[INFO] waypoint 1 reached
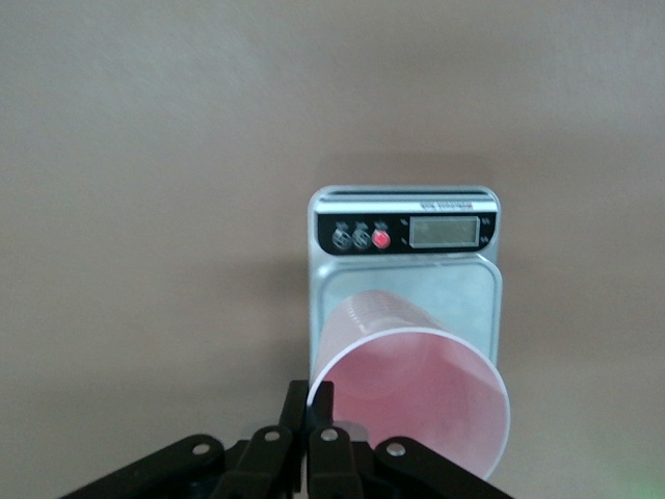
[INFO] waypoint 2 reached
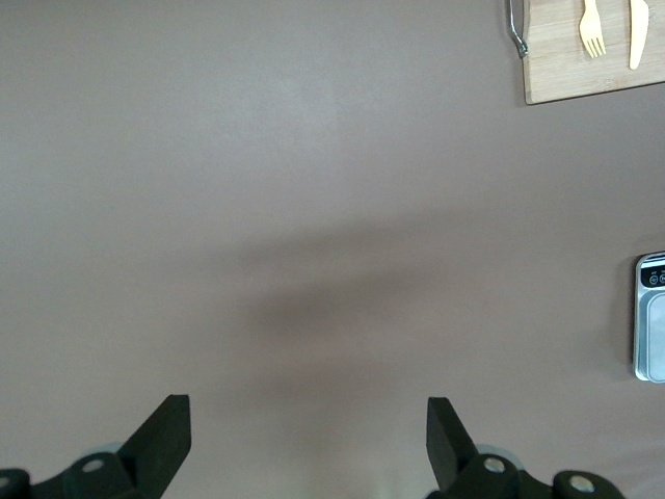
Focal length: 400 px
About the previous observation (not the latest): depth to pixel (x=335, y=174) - 12 inches.
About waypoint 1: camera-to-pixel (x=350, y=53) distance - 11 inches.
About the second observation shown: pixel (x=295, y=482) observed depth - 26 inches.
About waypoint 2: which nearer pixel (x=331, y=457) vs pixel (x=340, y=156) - Pixel (x=340, y=156).
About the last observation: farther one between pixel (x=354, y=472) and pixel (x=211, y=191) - Pixel (x=354, y=472).
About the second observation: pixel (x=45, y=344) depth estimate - 23 inches.
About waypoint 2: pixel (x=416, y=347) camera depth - 24 inches.
